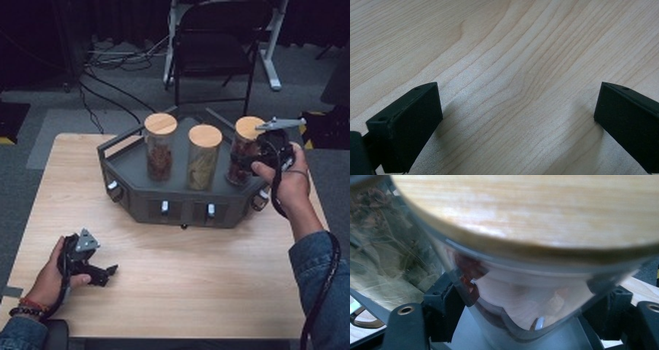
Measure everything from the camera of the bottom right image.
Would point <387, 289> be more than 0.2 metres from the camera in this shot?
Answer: No
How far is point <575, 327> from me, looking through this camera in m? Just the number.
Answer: 0.176
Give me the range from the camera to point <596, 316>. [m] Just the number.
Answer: 0.079
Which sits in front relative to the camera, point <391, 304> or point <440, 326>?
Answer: point <440, 326>
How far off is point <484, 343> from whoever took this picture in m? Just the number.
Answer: 0.164
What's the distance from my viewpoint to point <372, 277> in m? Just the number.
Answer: 0.105
